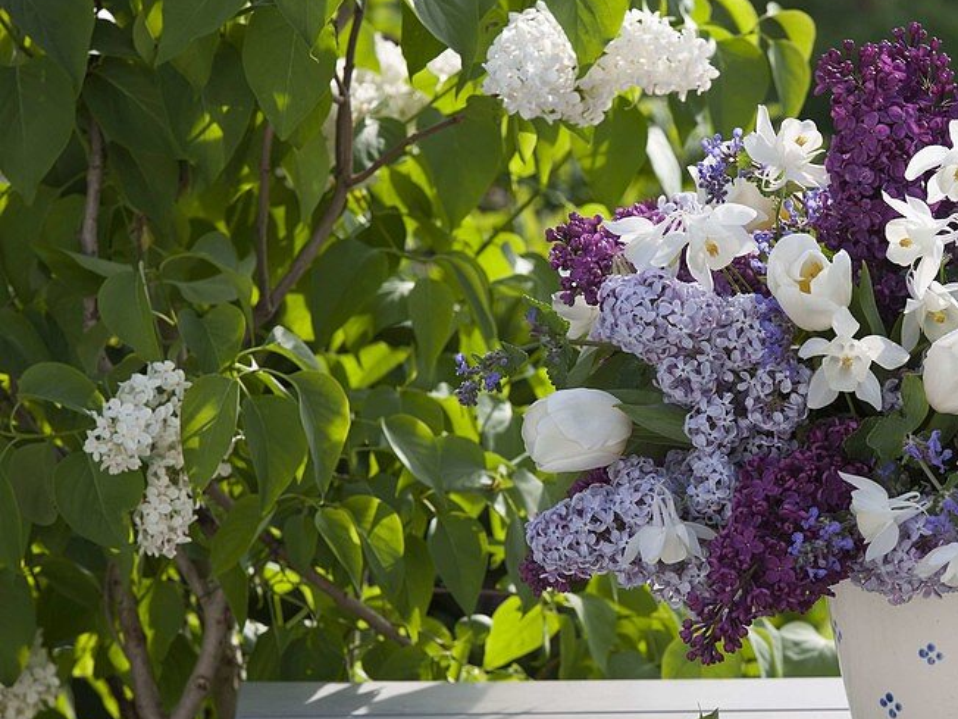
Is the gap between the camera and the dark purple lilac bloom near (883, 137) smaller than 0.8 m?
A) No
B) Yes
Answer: A
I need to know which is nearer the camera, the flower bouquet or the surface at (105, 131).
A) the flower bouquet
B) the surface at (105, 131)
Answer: A
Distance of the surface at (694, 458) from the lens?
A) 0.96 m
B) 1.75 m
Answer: B
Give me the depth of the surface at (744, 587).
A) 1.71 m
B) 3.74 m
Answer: A
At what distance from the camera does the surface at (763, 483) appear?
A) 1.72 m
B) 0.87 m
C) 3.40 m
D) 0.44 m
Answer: A
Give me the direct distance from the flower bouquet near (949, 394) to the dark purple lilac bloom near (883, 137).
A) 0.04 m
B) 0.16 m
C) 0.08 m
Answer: B
